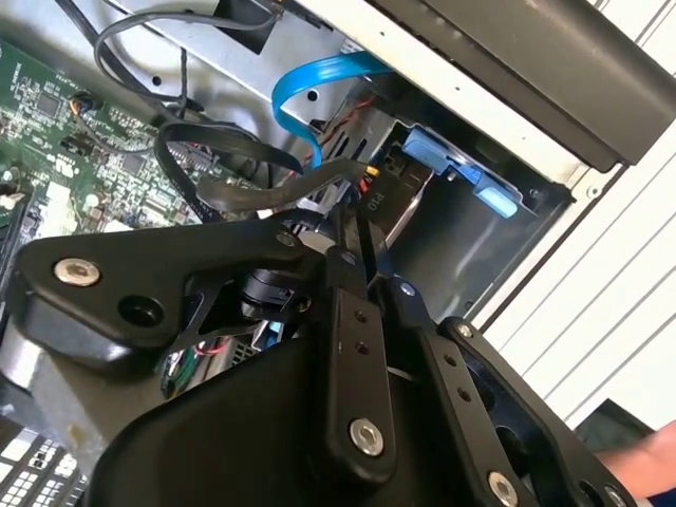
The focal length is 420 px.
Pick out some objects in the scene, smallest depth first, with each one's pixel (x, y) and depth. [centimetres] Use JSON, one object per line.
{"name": "black cable", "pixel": [220, 195], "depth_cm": 12.6}
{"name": "blue flat cable", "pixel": [311, 75], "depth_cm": 13.1}
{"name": "blue plastic latch", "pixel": [430, 151], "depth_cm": 14.7}
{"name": "black cable", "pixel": [227, 126], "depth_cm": 27.2}
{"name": "black cable", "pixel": [102, 144], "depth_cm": 27.3}
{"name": "green circuit board", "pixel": [72, 185], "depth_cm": 28.7}

